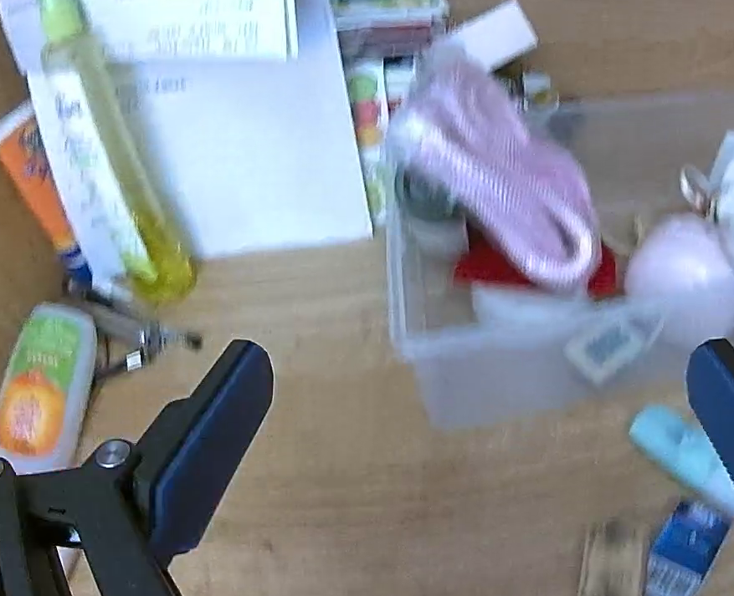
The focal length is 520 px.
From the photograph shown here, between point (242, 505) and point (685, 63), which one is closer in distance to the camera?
point (242, 505)

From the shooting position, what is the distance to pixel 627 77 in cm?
36.8

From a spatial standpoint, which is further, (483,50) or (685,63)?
(685,63)

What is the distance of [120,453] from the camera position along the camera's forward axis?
8.0cm

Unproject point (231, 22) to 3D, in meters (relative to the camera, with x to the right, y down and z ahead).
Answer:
(-0.066, -0.116, 0.198)

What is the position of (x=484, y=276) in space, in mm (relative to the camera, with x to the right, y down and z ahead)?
(55, -10, 238)

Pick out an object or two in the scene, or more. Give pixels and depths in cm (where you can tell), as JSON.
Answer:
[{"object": "pale turquoise tube", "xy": [679, 450], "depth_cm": 18.2}, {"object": "rectangular storage box", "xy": [658, 371], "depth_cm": 20.2}, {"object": "thin bag", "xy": [507, 170], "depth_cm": 19.3}, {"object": "small blue packet", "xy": [683, 563], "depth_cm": 15.3}, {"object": "round pink case", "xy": [687, 279]}, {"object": "small wooden block", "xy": [608, 567], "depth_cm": 16.2}]

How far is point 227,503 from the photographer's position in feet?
0.732

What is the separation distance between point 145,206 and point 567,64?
1.107ft

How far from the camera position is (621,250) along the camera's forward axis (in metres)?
0.279

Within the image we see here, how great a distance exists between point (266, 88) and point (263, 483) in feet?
0.666

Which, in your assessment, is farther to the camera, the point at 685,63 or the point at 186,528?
the point at 685,63

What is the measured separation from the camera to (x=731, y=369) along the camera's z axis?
0.268 feet

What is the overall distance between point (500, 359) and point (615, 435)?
78 millimetres

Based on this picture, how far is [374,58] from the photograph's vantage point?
272 millimetres

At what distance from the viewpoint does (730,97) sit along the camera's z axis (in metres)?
0.249

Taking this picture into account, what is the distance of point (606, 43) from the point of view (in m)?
0.348

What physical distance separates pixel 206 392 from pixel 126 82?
0.813ft
